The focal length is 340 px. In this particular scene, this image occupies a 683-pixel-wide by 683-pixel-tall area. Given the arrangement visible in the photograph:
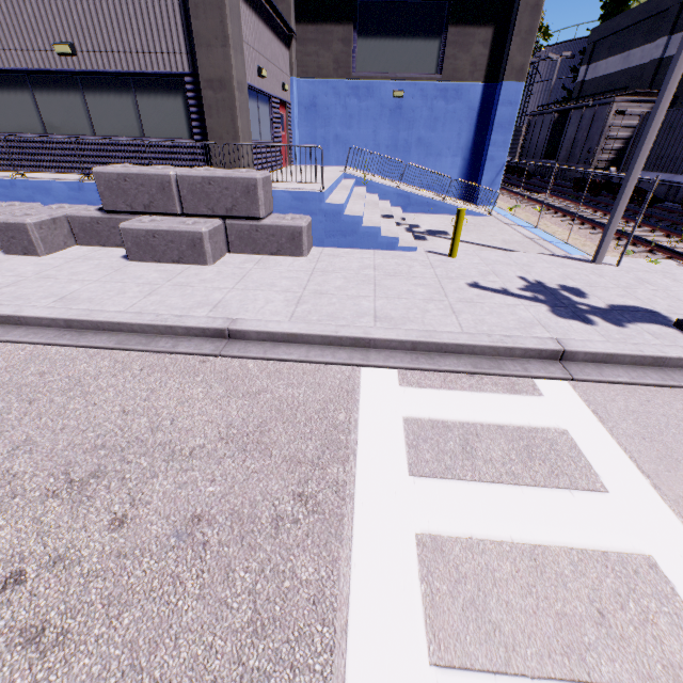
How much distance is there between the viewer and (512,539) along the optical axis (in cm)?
281

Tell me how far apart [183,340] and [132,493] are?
104 inches

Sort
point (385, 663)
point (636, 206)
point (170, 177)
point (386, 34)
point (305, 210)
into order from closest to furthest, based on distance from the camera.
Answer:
point (385, 663) → point (170, 177) → point (305, 210) → point (386, 34) → point (636, 206)

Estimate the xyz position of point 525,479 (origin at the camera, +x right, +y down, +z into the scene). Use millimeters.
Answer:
(1791, 1344, 3322)

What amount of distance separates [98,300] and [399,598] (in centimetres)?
638

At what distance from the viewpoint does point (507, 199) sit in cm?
1959

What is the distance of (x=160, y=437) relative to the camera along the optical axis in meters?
3.66

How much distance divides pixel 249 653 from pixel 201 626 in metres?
0.37

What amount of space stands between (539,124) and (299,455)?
3169cm

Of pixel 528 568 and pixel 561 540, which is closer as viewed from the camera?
pixel 528 568

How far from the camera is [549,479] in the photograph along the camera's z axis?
333cm

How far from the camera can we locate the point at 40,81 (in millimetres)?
9477

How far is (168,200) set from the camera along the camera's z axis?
317 inches

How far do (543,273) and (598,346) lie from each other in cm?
346

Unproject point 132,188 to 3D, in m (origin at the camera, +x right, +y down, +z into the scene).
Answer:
(-4.88, -3.58, 7.98)

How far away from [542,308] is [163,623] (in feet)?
22.0

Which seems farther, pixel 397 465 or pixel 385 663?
pixel 397 465

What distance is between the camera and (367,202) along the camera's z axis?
12.5 m

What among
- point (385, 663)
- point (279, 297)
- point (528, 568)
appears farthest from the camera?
point (279, 297)

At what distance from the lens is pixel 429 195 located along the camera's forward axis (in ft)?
50.2

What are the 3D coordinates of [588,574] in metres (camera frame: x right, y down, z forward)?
(1.88, 1.77, 2.60)

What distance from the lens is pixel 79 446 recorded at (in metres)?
3.52

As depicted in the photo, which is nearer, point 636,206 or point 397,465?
point 397,465
